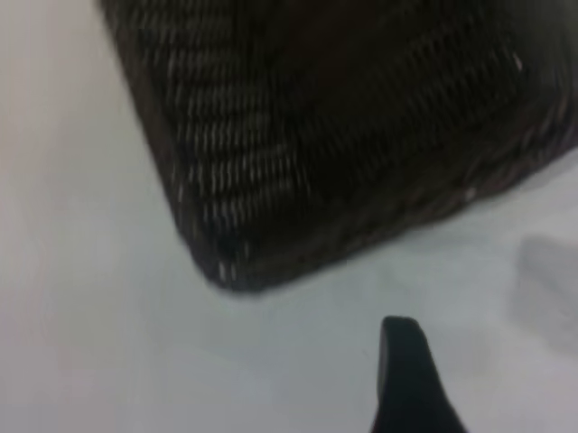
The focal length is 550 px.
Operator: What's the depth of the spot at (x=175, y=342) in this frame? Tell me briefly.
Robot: Roughly 0.398 m.
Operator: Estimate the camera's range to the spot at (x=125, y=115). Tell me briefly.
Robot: 0.415 m from the camera.
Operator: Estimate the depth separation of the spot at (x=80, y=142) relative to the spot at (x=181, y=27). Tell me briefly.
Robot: My estimate is 0.134 m.
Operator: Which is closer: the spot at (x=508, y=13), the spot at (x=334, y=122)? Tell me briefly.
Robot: Pretty sure it's the spot at (x=508, y=13).
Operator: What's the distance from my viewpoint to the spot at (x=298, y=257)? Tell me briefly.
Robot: I'd estimate 0.249 m.
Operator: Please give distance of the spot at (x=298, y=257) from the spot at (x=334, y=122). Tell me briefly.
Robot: About 0.115 m apart.
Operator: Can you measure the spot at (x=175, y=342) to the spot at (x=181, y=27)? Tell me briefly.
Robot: 0.218 m or so.
